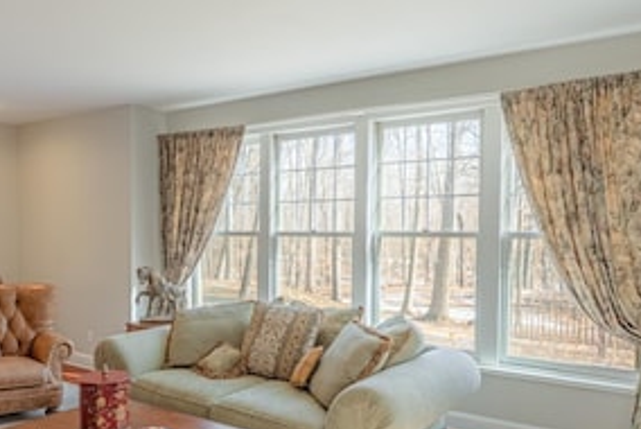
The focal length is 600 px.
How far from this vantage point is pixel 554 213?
3785 mm

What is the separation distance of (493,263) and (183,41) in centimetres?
250

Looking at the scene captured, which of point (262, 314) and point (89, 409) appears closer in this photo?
point (89, 409)

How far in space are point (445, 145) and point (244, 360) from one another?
2101 mm

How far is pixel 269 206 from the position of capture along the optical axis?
5241 mm

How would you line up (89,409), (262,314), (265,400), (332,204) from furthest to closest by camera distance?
1. (332,204)
2. (262,314)
3. (265,400)
4. (89,409)

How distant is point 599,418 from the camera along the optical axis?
3667 millimetres

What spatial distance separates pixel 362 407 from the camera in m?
2.72

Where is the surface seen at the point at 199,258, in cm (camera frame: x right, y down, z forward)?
(-114, 42, 548)

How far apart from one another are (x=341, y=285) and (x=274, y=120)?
1.51 m

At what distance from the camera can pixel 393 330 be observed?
343cm

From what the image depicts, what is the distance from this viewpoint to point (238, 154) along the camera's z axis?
17.3ft

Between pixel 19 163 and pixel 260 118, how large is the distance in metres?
3.12

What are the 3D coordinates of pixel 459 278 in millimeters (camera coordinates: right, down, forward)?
(972, 471, 4294)

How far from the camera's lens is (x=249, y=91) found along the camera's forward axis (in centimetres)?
507

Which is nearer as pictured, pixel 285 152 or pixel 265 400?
pixel 265 400

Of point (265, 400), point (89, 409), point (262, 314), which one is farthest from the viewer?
point (262, 314)

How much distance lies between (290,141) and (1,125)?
3422 mm

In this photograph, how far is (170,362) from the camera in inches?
154

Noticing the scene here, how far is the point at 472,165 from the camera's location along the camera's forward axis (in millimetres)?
4308

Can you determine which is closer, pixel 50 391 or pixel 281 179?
pixel 50 391

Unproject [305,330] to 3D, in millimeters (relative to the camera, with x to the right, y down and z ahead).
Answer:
(-103, 728, 3654)

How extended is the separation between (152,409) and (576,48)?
3.29m
